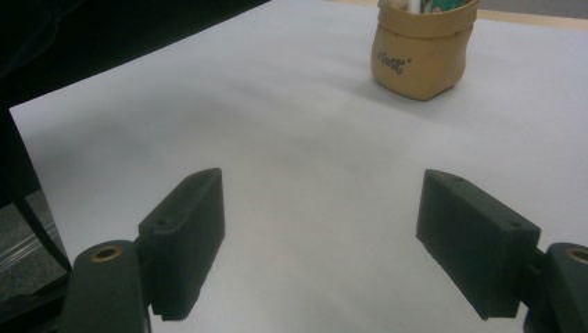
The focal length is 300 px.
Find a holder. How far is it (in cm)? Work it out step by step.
Position in the image: (419, 57)
Endpoints: (374, 40), (465, 52)
Span in pixels = √((465 - 374)² + (52 - 40)²) = 92 px
Physical span ≈ 7.7 cm
Depth = focal length × physical span / span in pixels = 300 × 7.7 / 92 = 25.1 cm
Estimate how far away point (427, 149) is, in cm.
23.1
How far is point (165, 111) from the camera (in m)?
0.33
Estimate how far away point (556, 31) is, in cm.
33.7
